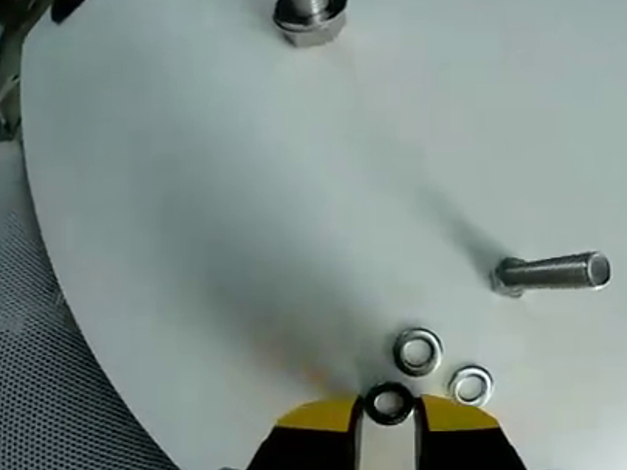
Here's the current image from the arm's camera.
- Along the viewing direction, how far away is the point at (326,0) in mm? Format: JSON
- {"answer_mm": 127}
- Along the viewing direction, how far away is the point at (559,202) in mm? Format: JSON
- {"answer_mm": 115}
- Along the viewing direction, how far away is the point at (436,31) in mm? Format: JSON
- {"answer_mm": 138}
- Along the viewing direction, how far away is the point at (259,135) in mm? Format: JSON
- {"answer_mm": 143}
- Along the viewing direction, how far away is the point at (551,163) in mm? Format: JSON
- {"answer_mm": 118}
